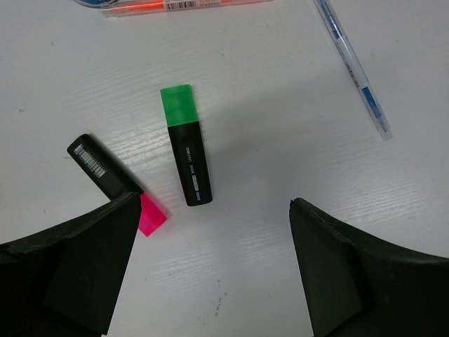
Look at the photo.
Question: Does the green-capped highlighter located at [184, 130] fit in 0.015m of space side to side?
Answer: no

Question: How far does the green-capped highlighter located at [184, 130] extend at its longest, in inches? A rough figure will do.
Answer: About 4in.

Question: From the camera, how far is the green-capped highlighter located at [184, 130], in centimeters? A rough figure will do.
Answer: The camera is 23cm from the green-capped highlighter located at [184, 130].

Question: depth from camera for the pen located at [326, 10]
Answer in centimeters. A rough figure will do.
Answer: Estimated at 23cm.

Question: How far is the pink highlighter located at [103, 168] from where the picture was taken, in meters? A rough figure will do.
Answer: That's 0.24m.

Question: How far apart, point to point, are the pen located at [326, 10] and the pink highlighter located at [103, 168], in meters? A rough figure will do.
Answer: It comes to 0.23m.

